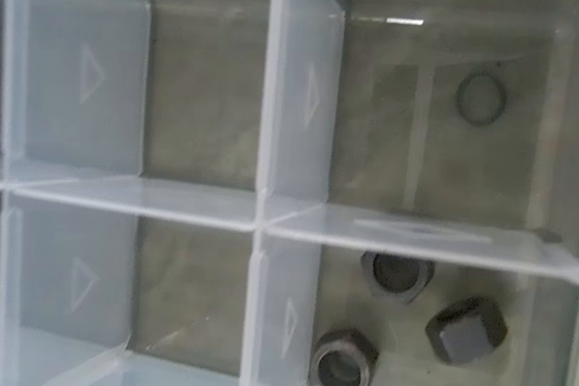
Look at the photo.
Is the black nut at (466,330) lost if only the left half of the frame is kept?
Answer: Yes
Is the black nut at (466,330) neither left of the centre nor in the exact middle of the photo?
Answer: Yes
